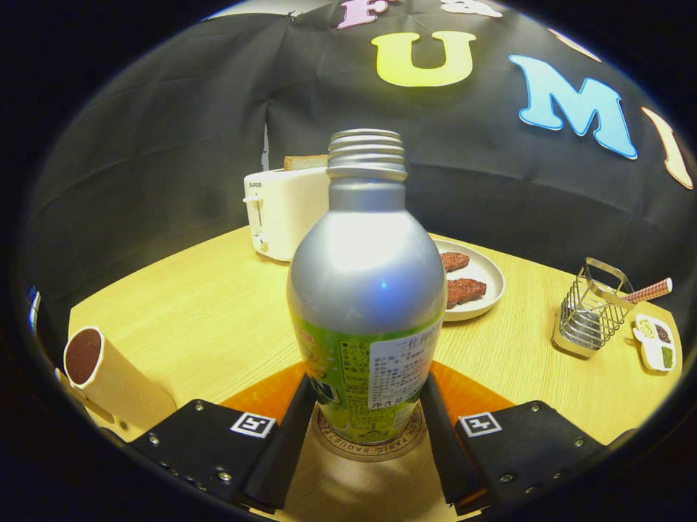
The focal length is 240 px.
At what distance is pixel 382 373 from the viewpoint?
8.0 centimetres

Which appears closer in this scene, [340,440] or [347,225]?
[347,225]

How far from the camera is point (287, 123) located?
804 mm

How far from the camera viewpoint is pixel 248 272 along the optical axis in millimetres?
397

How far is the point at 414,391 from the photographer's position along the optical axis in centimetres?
9.5

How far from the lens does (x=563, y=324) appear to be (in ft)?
0.573

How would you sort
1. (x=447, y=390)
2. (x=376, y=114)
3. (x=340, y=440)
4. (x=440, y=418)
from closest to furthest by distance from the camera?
(x=440, y=418) → (x=447, y=390) → (x=340, y=440) → (x=376, y=114)

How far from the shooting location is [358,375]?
0.081 metres

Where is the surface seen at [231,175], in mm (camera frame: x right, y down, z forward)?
(-510, -424, 881)

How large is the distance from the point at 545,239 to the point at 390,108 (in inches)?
22.17

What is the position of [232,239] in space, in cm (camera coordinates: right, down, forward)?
(-30.5, -6.6, 57.1)

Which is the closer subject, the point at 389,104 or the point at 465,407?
the point at 465,407

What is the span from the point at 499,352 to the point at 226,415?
0.243 m

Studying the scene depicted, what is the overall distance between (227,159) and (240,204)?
247mm

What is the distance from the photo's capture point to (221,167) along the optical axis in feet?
2.728

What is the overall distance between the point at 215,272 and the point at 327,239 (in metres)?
0.417

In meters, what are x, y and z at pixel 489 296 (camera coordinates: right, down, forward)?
(0.177, 0.051, 0.258)

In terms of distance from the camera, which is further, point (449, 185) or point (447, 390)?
point (449, 185)

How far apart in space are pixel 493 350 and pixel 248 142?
45.07 inches

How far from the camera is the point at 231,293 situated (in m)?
0.340

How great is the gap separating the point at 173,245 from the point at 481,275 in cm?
102.4

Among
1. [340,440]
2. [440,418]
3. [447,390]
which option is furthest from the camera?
[340,440]

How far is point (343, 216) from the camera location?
0.081 metres
